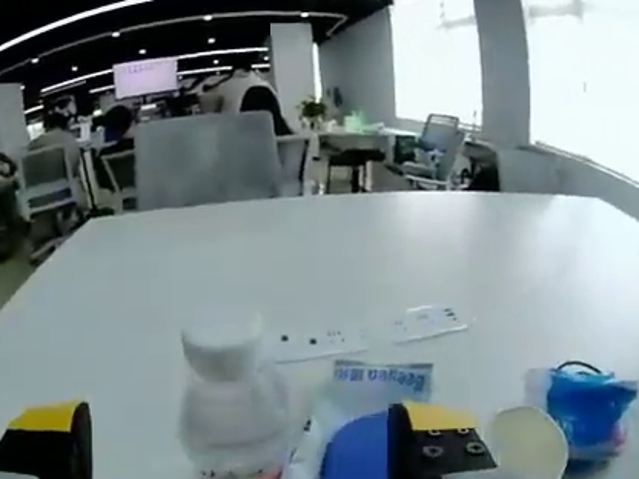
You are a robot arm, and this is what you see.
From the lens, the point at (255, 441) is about 13 centimetres away.
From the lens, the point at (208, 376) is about 12 centimetres away.
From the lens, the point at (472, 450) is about 7 centimetres away.
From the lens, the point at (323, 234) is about 63 centimetres away.
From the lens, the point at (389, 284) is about 47 centimetres away.
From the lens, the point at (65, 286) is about 45 centimetres away.
